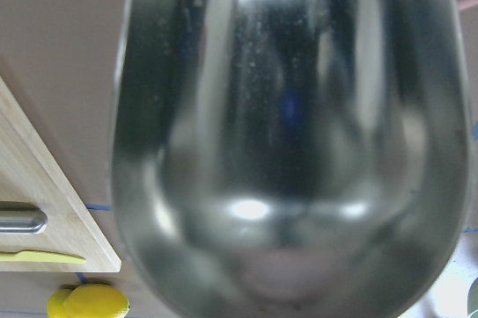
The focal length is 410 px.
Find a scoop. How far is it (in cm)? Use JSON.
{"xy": [290, 168], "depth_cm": 7.7}
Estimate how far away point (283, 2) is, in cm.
7.8
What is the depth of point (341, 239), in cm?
7.9
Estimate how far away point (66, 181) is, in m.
0.382
